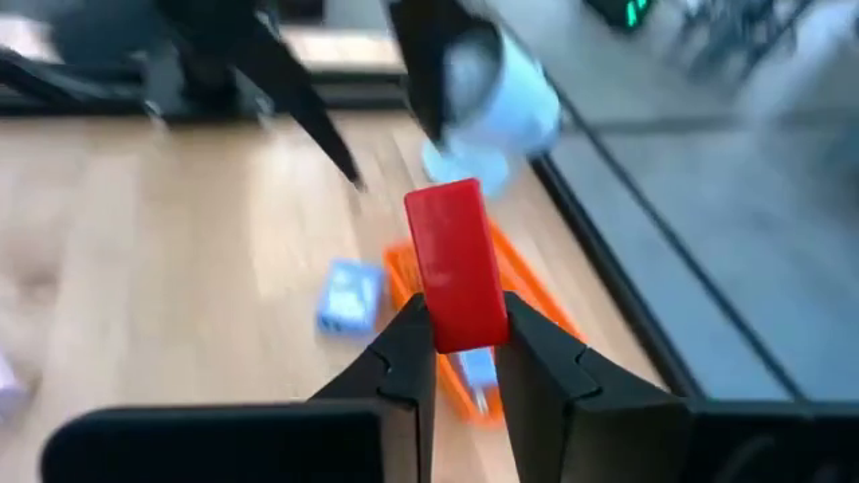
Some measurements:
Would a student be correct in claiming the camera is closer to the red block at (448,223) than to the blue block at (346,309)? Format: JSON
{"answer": "yes"}
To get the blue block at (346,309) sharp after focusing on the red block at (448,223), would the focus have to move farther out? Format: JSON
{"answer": "yes"}
